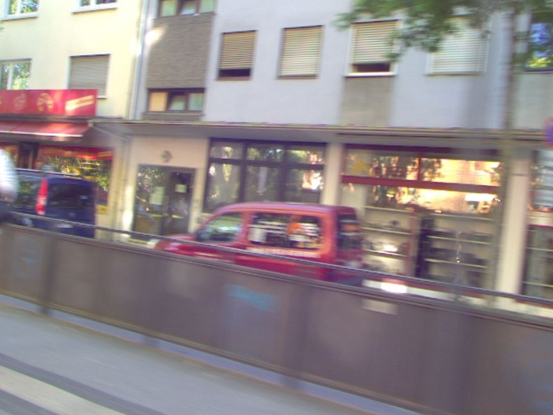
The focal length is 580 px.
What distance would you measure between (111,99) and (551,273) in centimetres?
1338

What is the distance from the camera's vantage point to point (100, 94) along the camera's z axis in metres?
18.8

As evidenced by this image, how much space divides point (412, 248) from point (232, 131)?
5.18m

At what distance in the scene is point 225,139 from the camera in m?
16.2

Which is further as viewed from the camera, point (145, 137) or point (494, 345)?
point (145, 137)

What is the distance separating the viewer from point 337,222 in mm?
9256

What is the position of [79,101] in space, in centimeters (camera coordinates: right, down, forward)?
(-611, -315, 1797)

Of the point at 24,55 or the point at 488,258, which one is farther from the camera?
the point at 24,55

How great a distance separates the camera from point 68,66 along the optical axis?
1962 cm

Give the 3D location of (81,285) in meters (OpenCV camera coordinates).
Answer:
(-1.89, 0.73, 5.56)

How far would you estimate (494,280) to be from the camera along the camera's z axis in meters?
8.51

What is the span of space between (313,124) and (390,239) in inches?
134

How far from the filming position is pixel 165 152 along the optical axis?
17.1 m

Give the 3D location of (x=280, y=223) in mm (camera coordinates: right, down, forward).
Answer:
(49, 251, 9600)

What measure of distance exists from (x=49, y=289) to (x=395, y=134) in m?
8.39

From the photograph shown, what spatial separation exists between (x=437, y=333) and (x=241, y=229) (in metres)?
7.83

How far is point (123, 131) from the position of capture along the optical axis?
17.5 metres

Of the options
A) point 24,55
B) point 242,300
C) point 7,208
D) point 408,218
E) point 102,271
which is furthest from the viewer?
point 24,55

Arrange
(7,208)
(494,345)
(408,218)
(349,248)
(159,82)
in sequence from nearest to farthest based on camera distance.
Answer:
(494,345)
(7,208)
(349,248)
(408,218)
(159,82)

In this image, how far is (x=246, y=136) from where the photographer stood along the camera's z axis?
1512 cm

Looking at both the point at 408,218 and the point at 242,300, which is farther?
the point at 408,218

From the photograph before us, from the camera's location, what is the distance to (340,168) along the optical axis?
1444 centimetres

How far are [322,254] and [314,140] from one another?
5.90 m
